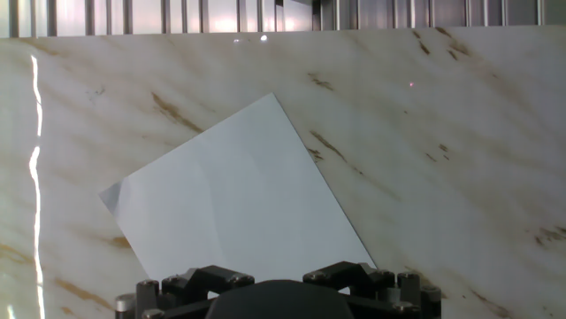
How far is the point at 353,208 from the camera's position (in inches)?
16.68

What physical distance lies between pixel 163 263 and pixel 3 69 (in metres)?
0.262

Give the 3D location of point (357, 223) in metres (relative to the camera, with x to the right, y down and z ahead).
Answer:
(0.077, 0.072, 0.424)

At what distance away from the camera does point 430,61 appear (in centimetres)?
42.6

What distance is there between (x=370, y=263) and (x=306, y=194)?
99 millimetres

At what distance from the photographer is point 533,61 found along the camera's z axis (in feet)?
1.404

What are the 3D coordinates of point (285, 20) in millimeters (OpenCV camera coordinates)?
(0, -143, 426)

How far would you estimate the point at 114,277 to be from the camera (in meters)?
0.419

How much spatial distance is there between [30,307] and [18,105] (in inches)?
8.29

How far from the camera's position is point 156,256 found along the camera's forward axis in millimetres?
420

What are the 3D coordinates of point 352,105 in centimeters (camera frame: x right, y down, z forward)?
(7.1, -5.4, 42.4)

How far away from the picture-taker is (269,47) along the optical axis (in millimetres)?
423

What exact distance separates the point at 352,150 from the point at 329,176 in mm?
37

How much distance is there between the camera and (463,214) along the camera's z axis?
426 mm

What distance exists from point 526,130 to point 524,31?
0.106 metres

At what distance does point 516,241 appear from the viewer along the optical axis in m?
0.427

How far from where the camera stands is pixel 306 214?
1.387 ft

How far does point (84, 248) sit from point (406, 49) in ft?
1.304
